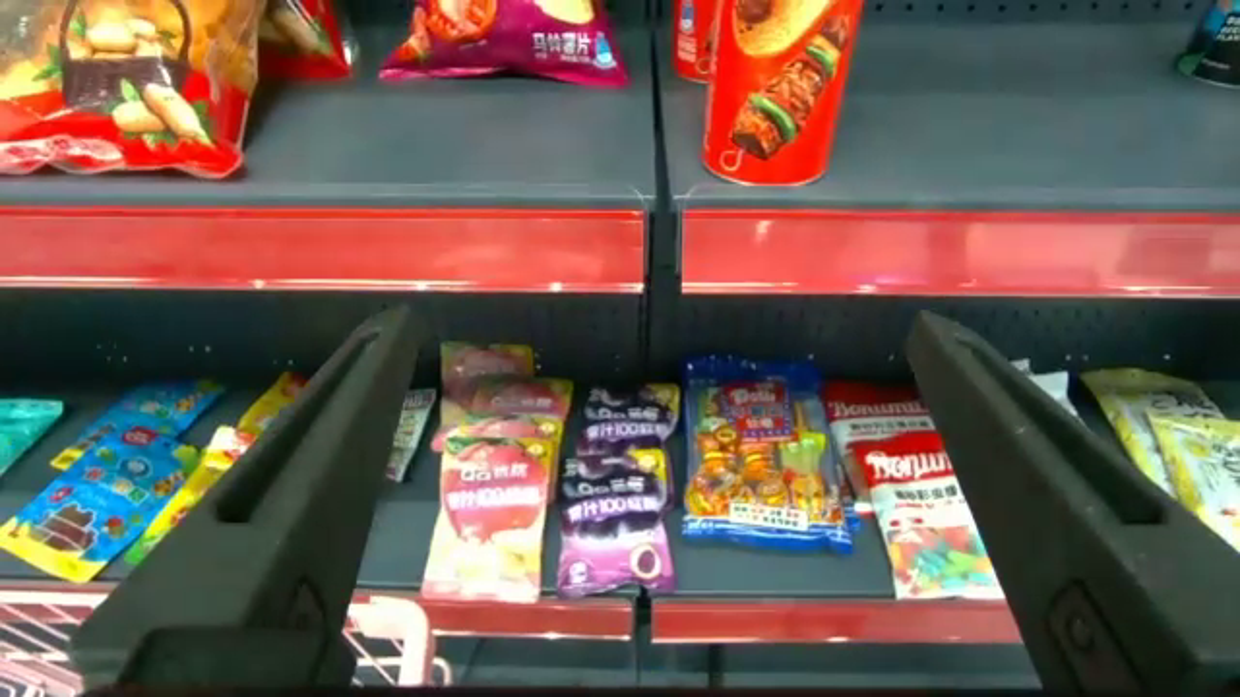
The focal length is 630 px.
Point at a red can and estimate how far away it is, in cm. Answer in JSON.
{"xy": [785, 37], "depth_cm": 26.5}
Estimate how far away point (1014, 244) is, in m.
0.29
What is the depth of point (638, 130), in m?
0.36
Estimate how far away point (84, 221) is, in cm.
31.2
